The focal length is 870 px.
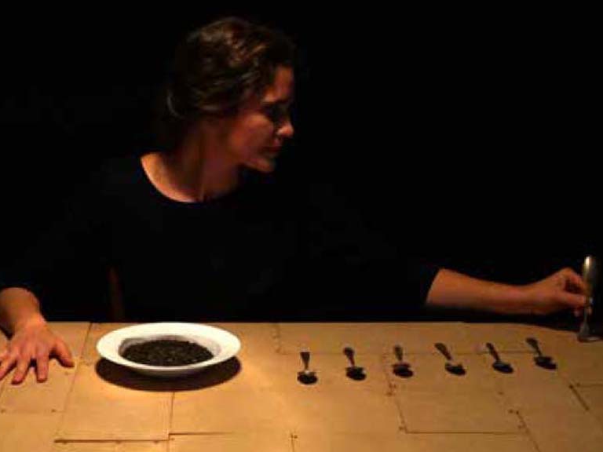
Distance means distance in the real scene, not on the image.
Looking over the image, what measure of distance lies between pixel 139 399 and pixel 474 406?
573 millimetres

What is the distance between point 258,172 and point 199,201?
18 cm

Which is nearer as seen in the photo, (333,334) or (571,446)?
(571,446)

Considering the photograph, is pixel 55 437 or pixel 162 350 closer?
pixel 55 437

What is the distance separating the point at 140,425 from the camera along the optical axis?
138 centimetres

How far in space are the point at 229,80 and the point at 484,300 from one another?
77 centimetres

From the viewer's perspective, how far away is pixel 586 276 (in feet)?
6.32

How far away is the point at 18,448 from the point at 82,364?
1.02 ft

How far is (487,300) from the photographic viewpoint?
6.51 ft

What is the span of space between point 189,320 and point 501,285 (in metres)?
0.74

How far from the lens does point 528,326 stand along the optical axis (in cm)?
190

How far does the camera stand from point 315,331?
5.94 ft

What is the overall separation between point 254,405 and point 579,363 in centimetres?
67

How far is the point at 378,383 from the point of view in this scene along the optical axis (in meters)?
1.57

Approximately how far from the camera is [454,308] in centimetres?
204

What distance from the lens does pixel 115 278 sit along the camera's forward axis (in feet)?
7.13

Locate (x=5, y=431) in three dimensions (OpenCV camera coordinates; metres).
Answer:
(-0.46, 0.32, 1.36)

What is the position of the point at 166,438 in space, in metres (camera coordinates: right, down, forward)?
(-0.21, 0.33, 1.35)

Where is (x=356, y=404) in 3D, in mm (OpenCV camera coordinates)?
(94, 304, 1485)

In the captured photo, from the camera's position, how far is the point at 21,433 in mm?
1350

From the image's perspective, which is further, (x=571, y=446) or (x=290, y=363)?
(x=290, y=363)
